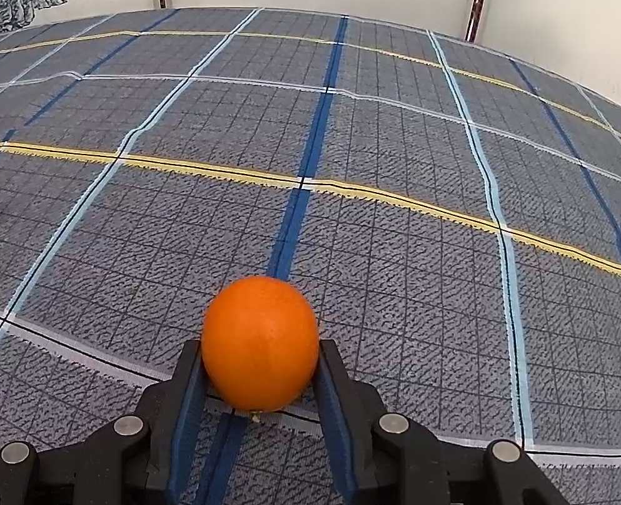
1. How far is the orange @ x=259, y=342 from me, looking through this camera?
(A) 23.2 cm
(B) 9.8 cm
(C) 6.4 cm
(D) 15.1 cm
B
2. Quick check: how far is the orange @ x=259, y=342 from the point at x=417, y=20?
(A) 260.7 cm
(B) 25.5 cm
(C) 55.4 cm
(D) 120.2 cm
C
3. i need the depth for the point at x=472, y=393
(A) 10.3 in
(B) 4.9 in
B
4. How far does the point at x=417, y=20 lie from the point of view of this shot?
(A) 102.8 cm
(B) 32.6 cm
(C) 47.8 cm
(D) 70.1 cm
C
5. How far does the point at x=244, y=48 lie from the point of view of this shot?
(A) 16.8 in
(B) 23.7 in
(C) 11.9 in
C
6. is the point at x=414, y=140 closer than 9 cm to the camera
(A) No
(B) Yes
A
